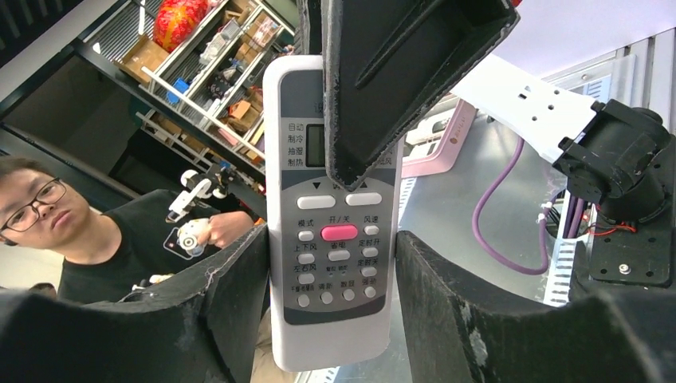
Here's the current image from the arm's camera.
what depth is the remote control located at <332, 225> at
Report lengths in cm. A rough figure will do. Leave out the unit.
14
